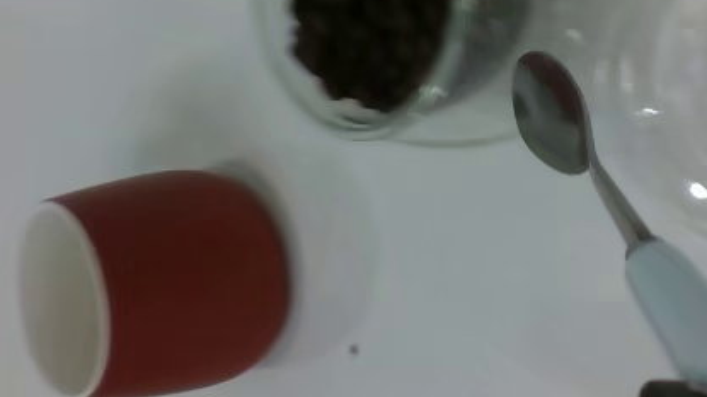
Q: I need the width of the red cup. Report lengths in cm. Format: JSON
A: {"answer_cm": 11.3}
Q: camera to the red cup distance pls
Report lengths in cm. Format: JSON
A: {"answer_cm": 39.0}
